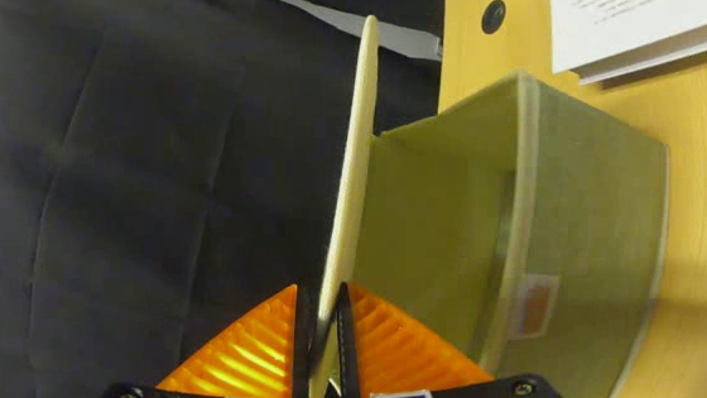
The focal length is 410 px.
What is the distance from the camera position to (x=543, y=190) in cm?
18.5

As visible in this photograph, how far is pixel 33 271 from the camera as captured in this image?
76.5cm

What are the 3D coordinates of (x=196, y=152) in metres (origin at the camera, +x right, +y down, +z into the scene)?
(-0.358, -0.113, 0.894)

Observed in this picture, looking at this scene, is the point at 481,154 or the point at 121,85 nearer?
the point at 481,154

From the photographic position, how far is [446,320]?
1.332ft

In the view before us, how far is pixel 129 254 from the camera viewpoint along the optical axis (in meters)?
0.844

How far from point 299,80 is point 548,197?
0.862 meters

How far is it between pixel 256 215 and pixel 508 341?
2.667ft

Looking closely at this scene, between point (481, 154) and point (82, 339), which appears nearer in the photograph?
point (481, 154)

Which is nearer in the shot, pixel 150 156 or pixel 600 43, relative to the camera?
pixel 600 43

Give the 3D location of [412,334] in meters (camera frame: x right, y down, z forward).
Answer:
(0.017, 0.045, 0.112)

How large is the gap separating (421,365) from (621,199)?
198mm

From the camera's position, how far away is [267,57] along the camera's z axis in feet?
3.042

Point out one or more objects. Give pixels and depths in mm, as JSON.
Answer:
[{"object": "green fabric storage box", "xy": [583, 220], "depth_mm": 200}]

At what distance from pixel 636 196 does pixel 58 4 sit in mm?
1232

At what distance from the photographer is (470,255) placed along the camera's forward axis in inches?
16.41

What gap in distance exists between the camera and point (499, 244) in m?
0.436

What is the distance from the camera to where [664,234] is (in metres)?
0.250
